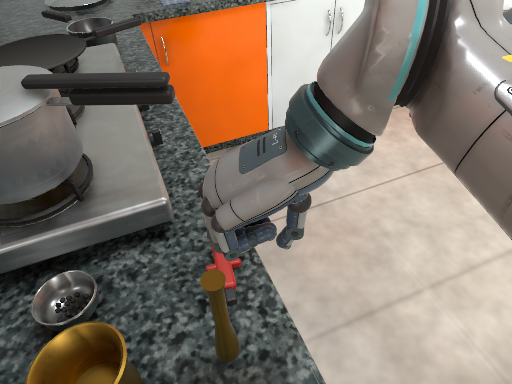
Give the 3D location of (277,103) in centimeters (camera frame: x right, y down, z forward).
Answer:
(12.4, -51.1, 211.3)

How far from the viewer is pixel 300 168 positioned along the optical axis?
24.3cm

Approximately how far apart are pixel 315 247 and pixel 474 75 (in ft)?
5.13

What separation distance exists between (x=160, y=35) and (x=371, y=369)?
1.60 m

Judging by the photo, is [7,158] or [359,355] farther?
[359,355]

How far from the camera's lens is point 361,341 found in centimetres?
135.4

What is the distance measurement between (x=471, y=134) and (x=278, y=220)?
166.3 cm

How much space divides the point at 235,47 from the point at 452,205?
133.8cm

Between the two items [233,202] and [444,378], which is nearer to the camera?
[233,202]

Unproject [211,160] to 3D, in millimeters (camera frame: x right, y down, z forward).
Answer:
(-265, -188, 2181)

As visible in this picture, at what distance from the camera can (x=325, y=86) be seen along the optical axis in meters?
0.22

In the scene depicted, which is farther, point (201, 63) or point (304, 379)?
point (201, 63)

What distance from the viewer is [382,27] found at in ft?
0.58

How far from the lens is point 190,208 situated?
0.69m

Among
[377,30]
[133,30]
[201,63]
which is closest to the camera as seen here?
[377,30]

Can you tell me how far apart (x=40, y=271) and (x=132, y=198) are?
193mm

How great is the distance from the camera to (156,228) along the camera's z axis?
648 mm

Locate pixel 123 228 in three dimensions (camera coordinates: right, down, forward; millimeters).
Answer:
(-212, 58, 585)

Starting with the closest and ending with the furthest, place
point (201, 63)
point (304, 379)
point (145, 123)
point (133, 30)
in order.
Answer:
point (304, 379), point (145, 123), point (133, 30), point (201, 63)

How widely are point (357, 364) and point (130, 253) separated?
3.358 ft

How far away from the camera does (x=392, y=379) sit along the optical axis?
1.25 metres

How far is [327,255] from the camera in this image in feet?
5.39

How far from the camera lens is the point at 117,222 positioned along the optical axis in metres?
0.57
